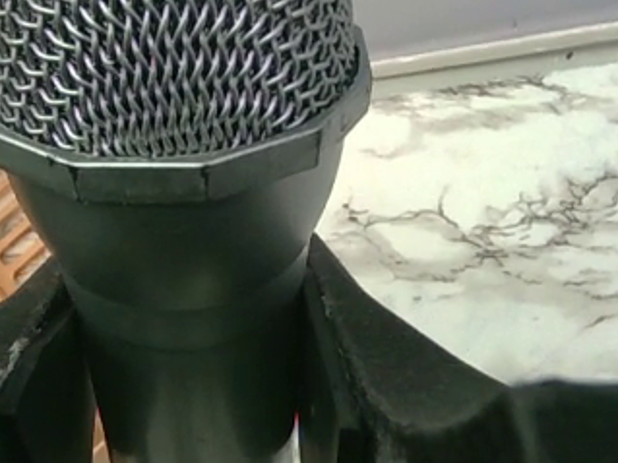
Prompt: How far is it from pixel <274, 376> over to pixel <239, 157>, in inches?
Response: 1.8 inches

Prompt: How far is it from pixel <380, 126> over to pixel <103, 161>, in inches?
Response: 15.5 inches

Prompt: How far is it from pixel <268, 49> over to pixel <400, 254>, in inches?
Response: 13.2 inches

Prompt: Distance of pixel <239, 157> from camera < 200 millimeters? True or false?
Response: True

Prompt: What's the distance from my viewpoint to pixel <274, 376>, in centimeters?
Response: 11.4 centimeters

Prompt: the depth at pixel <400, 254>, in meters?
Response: 0.411 meters

